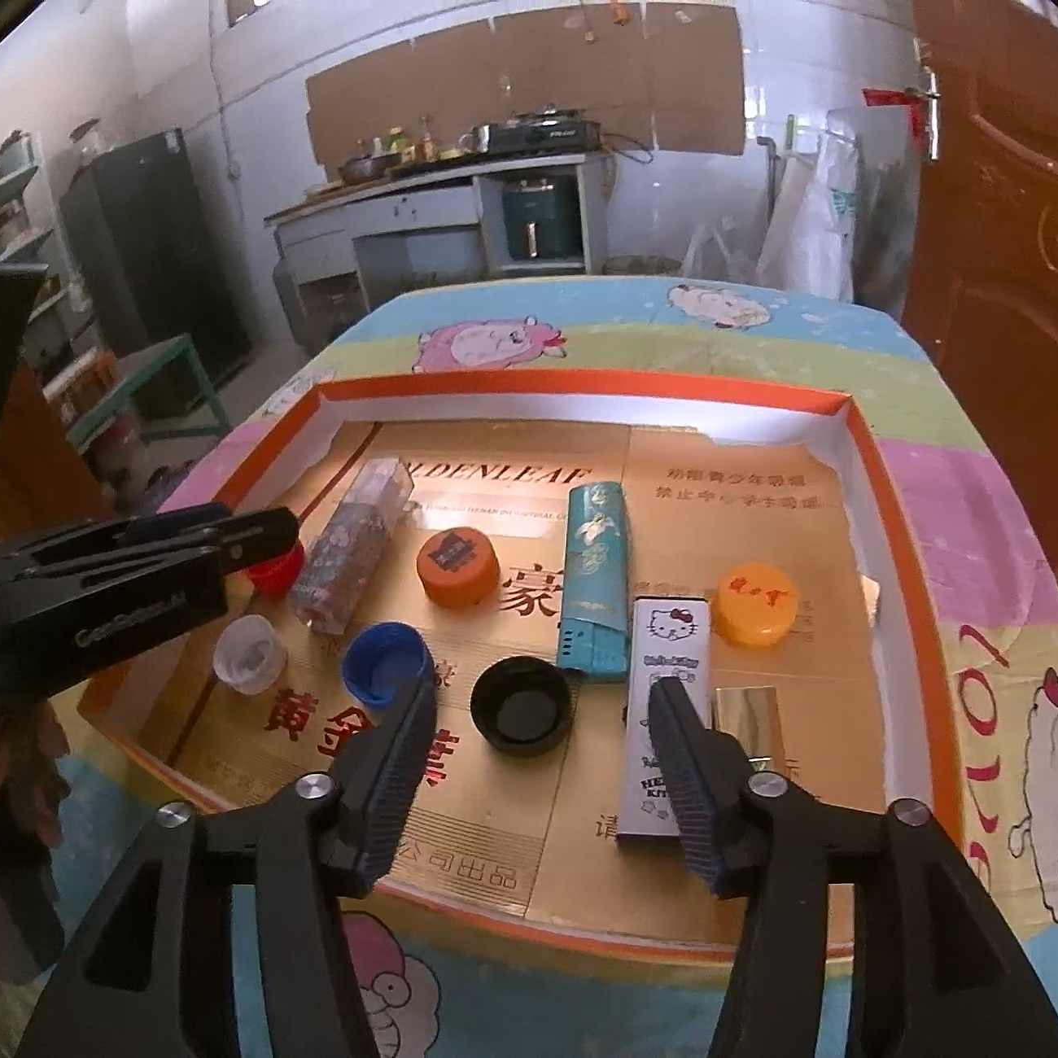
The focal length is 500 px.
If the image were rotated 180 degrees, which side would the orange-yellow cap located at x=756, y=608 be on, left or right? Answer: left
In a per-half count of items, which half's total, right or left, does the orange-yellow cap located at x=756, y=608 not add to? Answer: left
